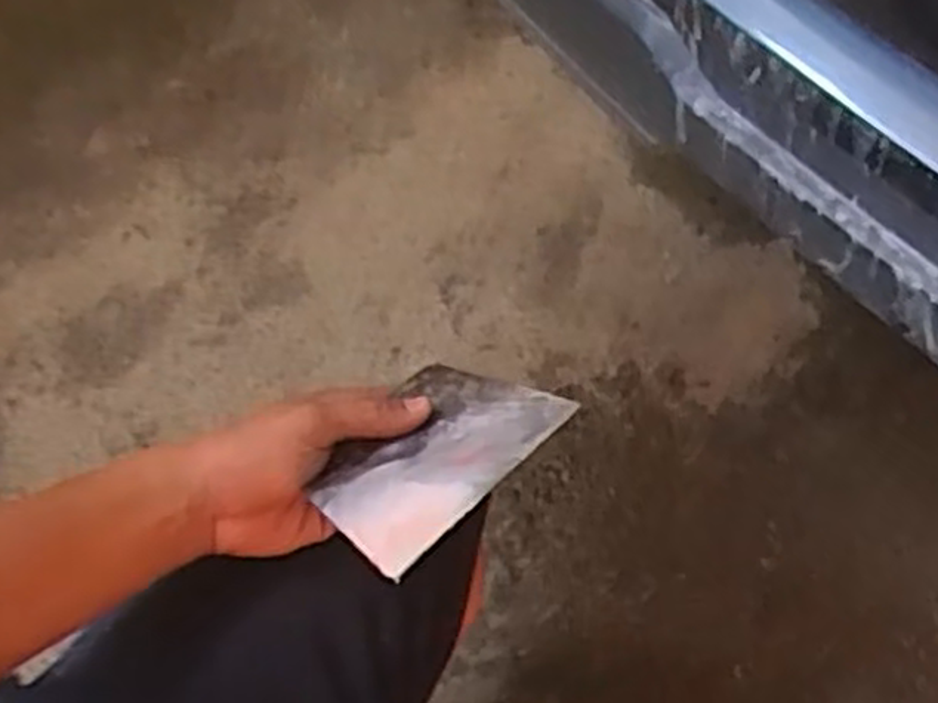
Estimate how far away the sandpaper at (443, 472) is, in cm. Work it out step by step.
Edges: (385, 577), (573, 400)
Physical size ≈ 13.9 cm
Apparent size = sqrt((573 - 385)^2 + (577 - 400)^2) = 258 px
Focal length ≈ 1070 px
Distance from the camera = focal length * physical size / apparent size = 1070 * 13.9 / 258 = 57.6 cm
